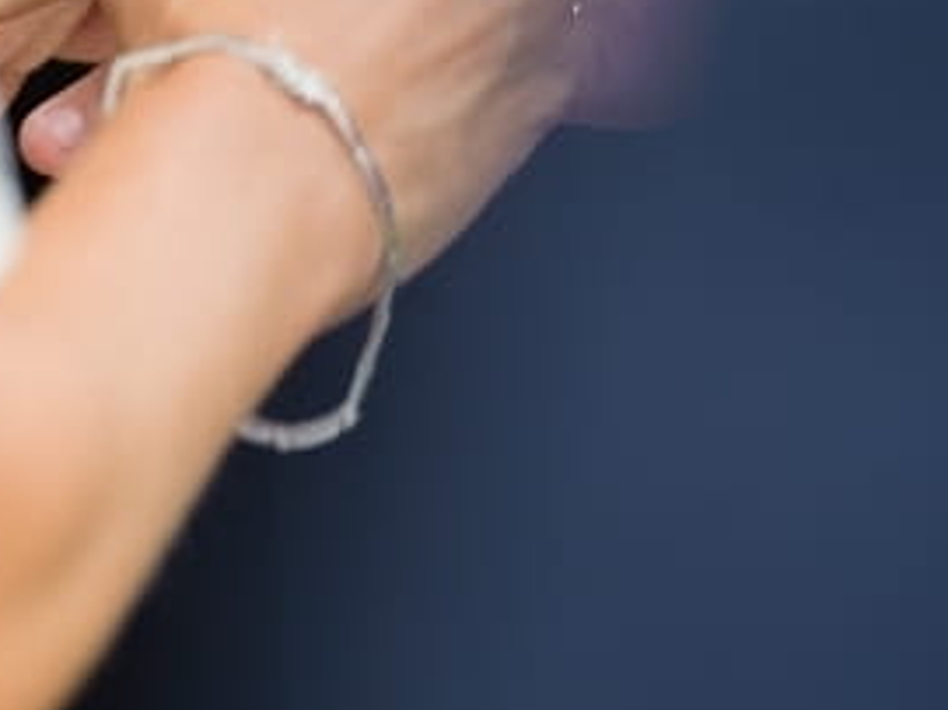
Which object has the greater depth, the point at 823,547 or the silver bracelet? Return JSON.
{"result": "point at 823,547"}
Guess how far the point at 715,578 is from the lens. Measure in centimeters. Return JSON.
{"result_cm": 64.5}
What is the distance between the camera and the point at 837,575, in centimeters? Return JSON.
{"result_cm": 63.2}
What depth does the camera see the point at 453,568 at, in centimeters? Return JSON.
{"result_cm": 67.6}
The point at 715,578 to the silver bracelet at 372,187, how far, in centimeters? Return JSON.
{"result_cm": 20.0}
